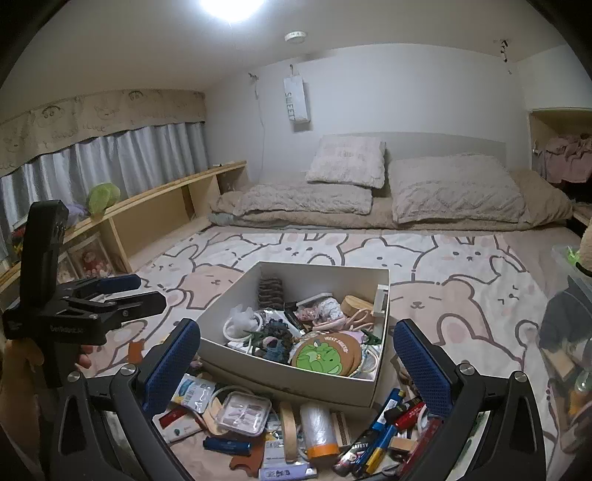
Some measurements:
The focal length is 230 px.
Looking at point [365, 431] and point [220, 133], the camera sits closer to point [365, 431].
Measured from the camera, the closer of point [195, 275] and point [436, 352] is point [436, 352].
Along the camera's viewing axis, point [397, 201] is 0.908 m out.
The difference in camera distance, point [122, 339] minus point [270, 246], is -0.442 m.
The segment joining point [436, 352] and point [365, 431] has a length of 0.272 m.
